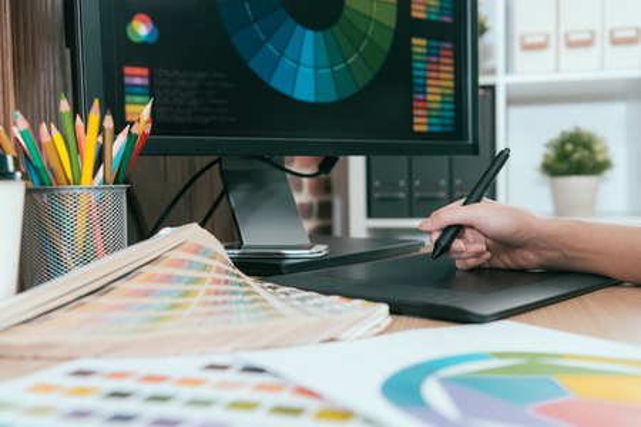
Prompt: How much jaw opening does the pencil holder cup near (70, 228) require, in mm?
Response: 103 mm

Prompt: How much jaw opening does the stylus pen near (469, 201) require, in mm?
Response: 12 mm

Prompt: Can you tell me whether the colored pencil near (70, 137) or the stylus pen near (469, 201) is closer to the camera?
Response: the colored pencil

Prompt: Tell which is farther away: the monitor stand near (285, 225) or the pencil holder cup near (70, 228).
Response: the monitor stand

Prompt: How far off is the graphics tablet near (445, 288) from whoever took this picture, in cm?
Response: 68.0 cm

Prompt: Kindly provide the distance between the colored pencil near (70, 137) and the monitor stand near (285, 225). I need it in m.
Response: 0.307 m

